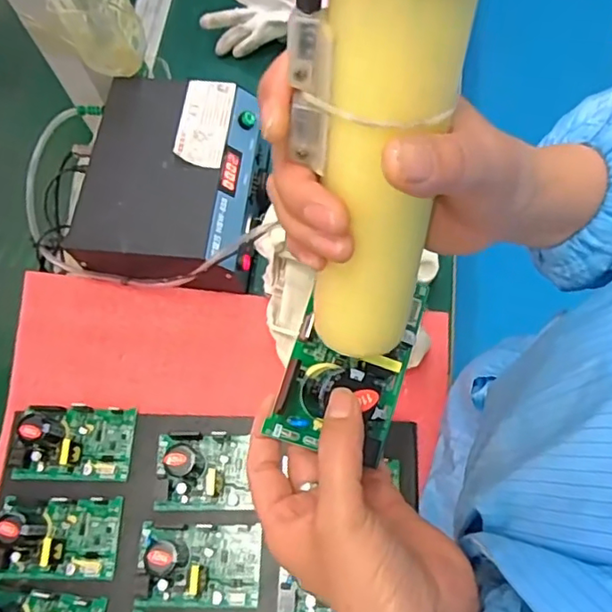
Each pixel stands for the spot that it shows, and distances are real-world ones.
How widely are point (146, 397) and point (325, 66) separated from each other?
461 millimetres

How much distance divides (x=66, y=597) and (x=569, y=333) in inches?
19.06

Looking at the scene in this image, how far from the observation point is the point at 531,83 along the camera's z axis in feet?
5.21

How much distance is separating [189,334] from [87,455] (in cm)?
14.9

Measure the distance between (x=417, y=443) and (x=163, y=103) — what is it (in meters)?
0.43

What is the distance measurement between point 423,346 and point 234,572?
275 millimetres

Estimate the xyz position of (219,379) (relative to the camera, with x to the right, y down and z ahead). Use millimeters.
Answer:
(-87, 74, 598)

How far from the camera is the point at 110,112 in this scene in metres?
0.62

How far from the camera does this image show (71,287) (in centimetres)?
60.9

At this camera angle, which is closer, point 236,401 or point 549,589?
point 549,589

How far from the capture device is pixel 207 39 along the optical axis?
757 millimetres

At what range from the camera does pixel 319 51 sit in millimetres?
197

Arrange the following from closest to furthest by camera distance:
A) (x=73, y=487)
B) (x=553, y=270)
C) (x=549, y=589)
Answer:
(x=549, y=589), (x=553, y=270), (x=73, y=487)

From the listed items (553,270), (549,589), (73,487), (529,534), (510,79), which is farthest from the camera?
(510,79)

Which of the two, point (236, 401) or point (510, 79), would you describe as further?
point (510, 79)

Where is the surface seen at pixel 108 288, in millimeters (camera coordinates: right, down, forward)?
(-203, -18, 609)

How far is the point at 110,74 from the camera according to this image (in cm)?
62.1

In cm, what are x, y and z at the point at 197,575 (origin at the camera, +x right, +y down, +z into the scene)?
(-9.5, 23.6, 51.7)

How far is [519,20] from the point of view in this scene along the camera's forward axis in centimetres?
156.7

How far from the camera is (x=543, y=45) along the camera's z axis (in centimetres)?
157.9

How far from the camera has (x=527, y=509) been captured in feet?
0.80

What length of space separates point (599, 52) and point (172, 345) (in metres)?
1.65

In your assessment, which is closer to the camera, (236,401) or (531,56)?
(236,401)
